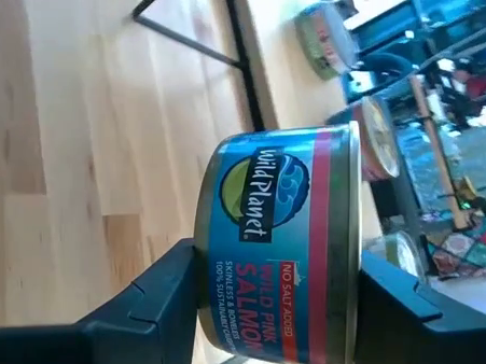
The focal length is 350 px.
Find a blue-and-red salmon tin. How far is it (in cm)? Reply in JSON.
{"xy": [279, 248], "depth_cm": 8.6}
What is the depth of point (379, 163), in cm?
33.7
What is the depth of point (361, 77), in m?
3.534
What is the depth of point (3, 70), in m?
0.265
